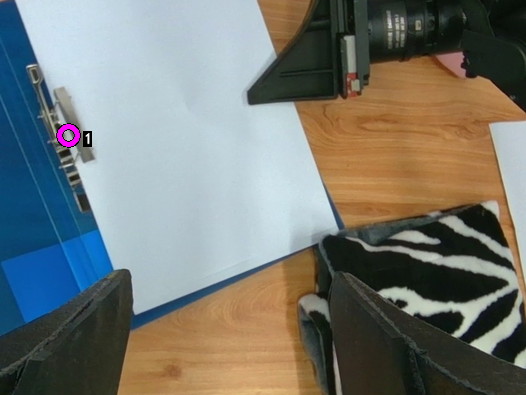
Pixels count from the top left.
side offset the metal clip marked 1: left by 0.148 m
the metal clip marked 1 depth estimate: 0.432 m
